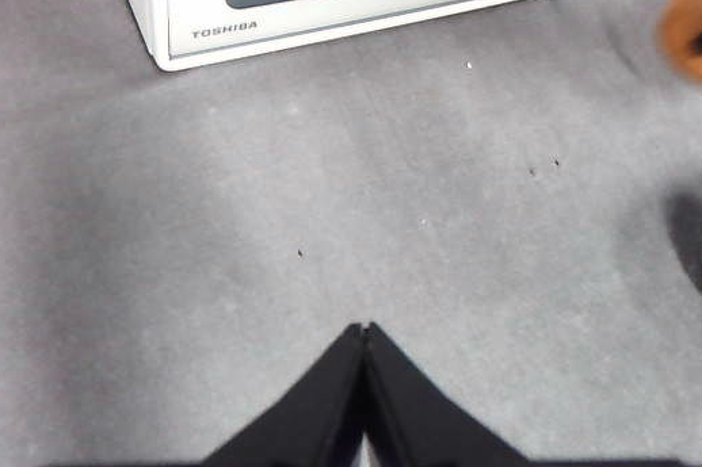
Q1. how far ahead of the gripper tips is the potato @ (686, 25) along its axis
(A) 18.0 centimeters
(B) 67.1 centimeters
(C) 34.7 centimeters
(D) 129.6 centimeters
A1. (C) 34.7 centimeters

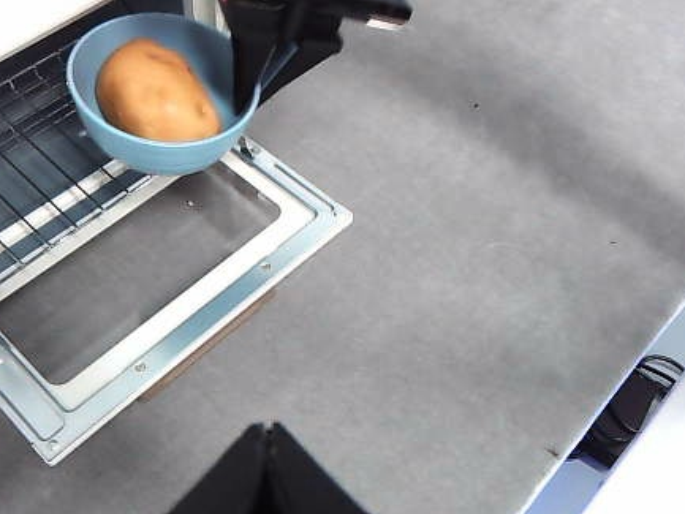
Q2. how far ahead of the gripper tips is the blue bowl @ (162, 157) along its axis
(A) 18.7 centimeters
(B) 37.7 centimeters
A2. (B) 37.7 centimeters

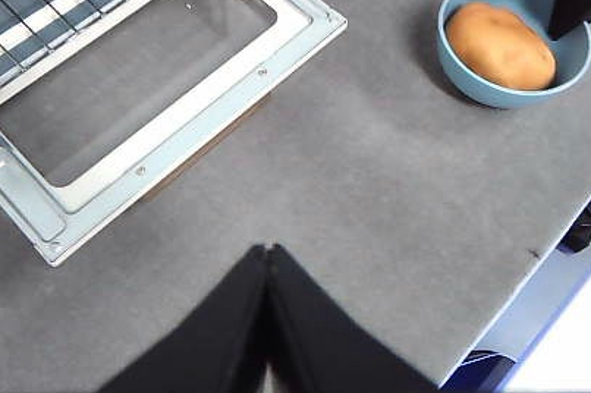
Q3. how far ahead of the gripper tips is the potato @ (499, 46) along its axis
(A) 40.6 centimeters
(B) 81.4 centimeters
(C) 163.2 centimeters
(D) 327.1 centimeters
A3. (A) 40.6 centimeters

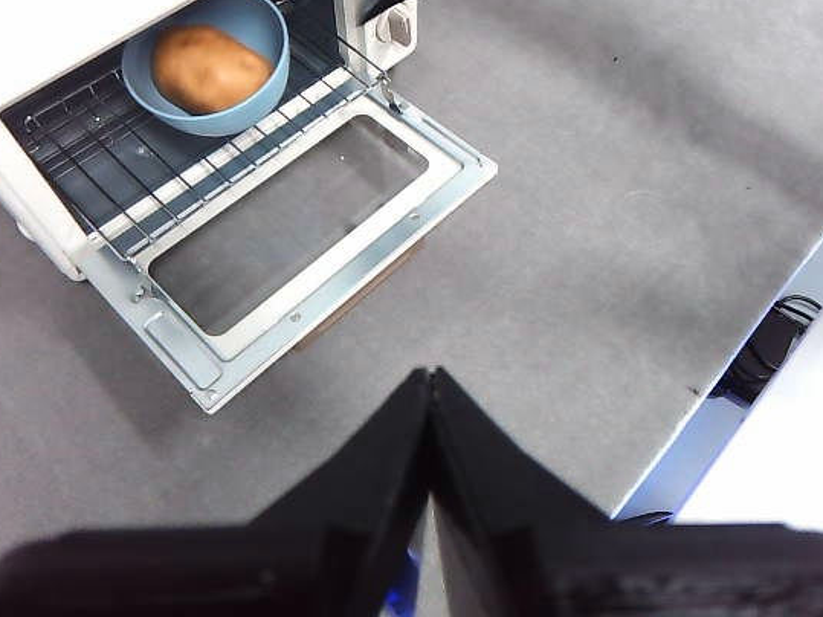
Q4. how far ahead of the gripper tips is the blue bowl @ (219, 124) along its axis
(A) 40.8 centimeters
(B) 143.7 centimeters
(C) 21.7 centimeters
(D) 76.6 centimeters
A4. (A) 40.8 centimeters

